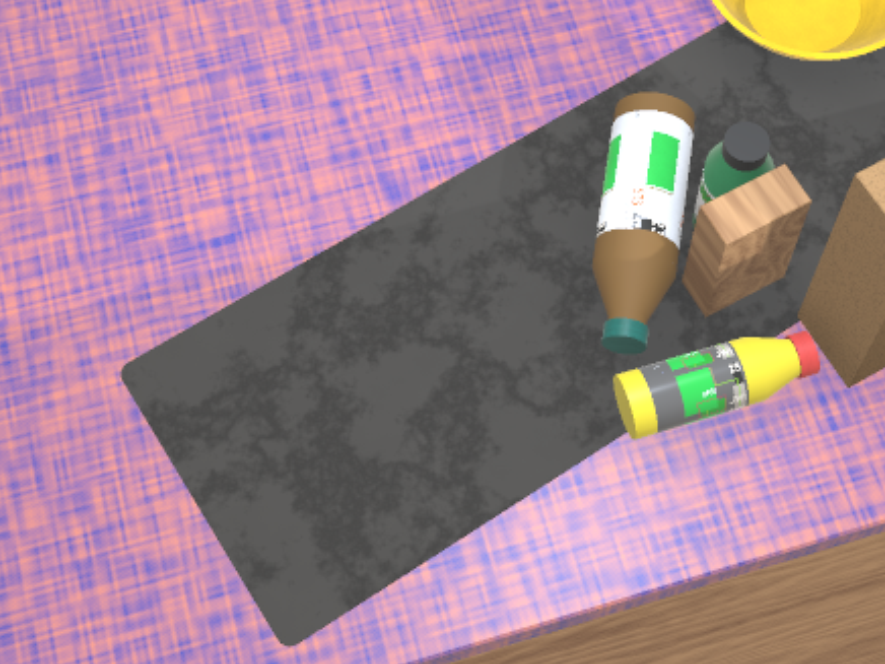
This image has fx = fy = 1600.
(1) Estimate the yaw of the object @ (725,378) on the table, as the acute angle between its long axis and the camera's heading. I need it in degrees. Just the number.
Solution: 78
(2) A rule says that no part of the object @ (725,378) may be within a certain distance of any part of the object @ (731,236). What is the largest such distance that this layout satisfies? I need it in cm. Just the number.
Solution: 3.1
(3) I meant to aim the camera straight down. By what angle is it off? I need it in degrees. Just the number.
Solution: 24
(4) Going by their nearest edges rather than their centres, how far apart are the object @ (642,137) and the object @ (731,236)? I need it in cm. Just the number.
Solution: 0.6
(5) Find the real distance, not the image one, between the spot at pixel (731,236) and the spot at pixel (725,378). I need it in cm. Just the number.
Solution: 9.8
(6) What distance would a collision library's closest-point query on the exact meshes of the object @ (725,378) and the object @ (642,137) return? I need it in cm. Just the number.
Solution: 1.1
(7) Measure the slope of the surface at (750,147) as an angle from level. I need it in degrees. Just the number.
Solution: 0
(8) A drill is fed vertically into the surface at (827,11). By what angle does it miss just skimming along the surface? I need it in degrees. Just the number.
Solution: 90
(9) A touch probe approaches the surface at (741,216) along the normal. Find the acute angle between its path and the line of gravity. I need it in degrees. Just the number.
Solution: 0
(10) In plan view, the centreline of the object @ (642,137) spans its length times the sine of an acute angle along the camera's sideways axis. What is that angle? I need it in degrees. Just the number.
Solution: 14
